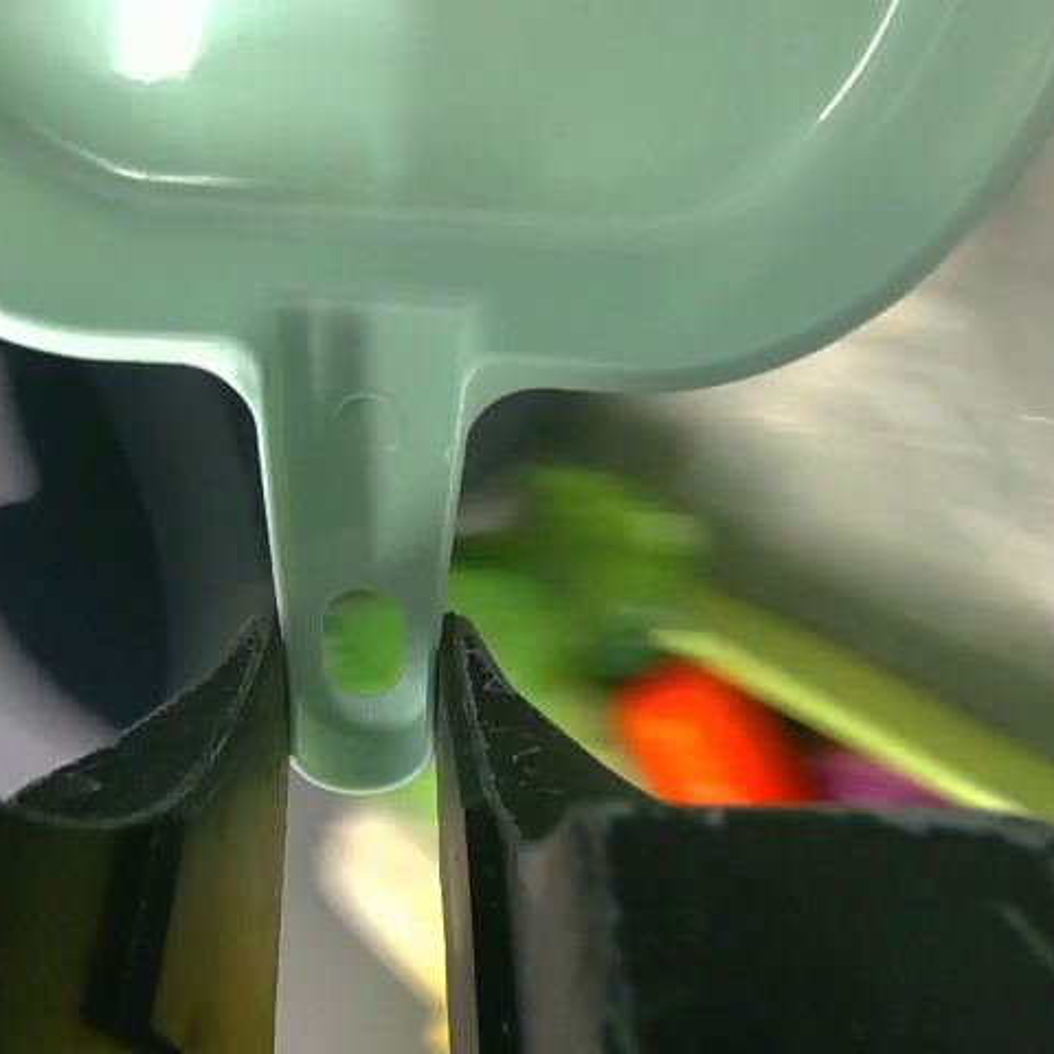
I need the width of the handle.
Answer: 2.4cm
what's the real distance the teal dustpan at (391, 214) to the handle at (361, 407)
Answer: 2.9cm
